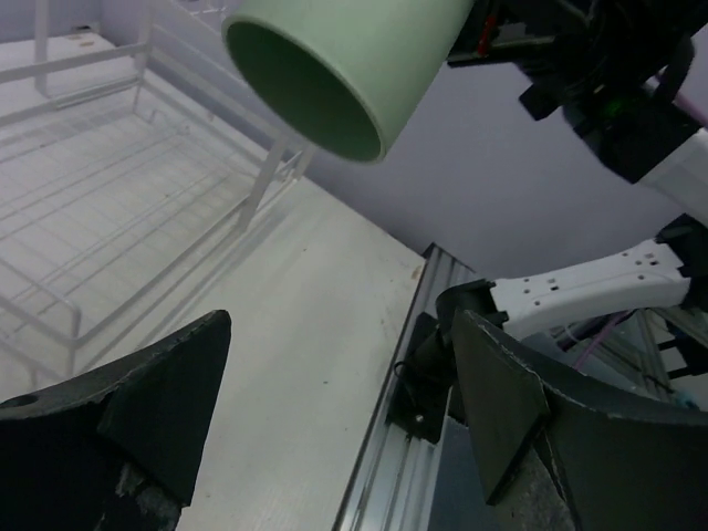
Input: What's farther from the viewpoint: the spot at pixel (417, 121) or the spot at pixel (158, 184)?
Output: The spot at pixel (417, 121) lies farther out.
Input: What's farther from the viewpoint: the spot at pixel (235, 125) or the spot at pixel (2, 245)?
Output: The spot at pixel (235, 125) lies farther out.
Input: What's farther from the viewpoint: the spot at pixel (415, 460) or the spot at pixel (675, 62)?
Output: The spot at pixel (415, 460) lies farther out.
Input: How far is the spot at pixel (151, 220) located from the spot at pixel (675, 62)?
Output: Roughly 53.2 centimetres.
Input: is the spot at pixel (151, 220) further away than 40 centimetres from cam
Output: yes
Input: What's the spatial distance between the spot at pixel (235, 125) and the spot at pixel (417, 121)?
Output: About 34.0 centimetres, straight-line.
